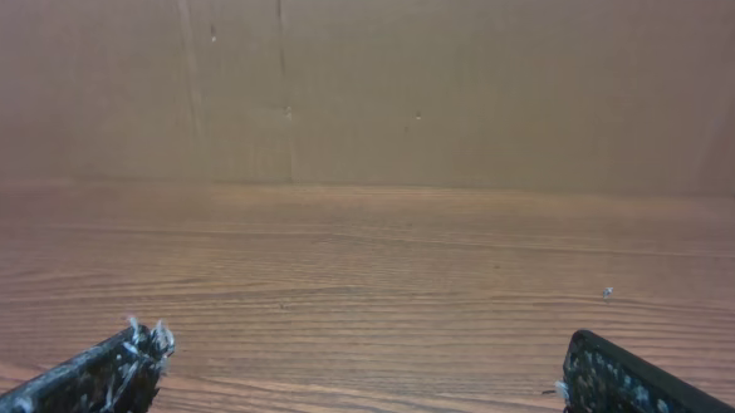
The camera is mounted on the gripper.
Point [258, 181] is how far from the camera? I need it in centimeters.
approximately 65.8 cm
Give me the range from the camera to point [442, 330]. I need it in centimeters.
approximately 35.6 cm
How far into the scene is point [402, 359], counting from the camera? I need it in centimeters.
approximately 32.8 cm
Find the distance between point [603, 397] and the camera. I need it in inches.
approximately 3.2 in
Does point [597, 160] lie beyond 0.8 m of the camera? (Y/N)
N
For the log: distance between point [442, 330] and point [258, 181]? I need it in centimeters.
approximately 41.5 cm
